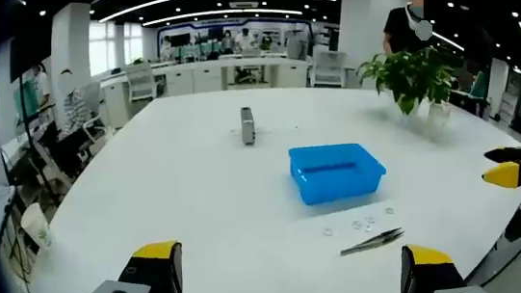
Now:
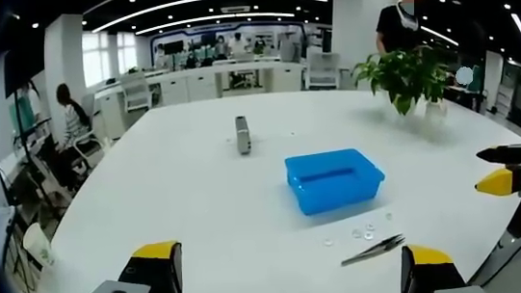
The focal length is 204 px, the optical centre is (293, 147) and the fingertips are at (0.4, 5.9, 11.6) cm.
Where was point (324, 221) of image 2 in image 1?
[324, 211]
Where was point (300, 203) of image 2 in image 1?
[302, 194]
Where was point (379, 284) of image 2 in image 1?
[378, 276]
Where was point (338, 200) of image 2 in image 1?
[339, 192]
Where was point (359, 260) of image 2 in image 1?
[358, 250]
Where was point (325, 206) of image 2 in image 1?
[327, 197]
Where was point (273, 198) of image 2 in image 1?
[276, 188]
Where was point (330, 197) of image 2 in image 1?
[332, 188]
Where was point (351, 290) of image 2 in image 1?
[349, 281]
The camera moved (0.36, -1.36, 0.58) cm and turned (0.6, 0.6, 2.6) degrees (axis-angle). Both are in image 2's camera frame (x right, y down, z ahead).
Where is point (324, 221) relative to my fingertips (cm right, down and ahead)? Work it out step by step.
In image 1: (324, 211)
Lens distortion: small
Corrected for the turn = (324, 211) rotated by (-0.6, -0.6, -2.6) degrees = (325, 212)
Shift in y = 212 - 221 = -9 px, too small to triangulate
Depth ≈ 32.8 cm
Right of the camera ≈ 5.3 cm
Down from the camera ≈ 12.6 cm
Offset = (right, down, depth) - fingertips = (5.3, 12.6, 32.8) - (0.4, 5.9, 11.6) = (4.9, 6.7, 21.2) cm
Between the fingers? no
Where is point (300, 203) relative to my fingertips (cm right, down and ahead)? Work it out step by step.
In image 1: (302, 194)
Lens distortion: small
Corrected for the turn = (302, 194) rotated by (-0.6, -0.6, -2.6) degrees = (302, 196)
Shift in y = 196 - 203 = -7 px, too small to triangulate
Depth ≈ 33.3 cm
Right of the camera ≈ 1.3 cm
Down from the camera ≈ 9.5 cm
Offset = (right, down, depth) - fingertips = (1.3, 9.5, 33.3) - (0.4, 5.9, 11.6) = (0.9, 3.6, 21.7) cm
Between the fingers? no
